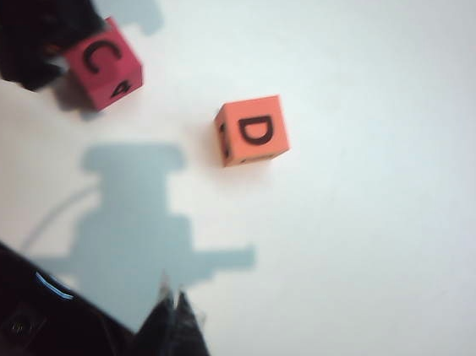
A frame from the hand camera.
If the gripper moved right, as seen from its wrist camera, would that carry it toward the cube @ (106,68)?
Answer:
no
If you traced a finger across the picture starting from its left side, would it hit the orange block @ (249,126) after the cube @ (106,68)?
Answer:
yes
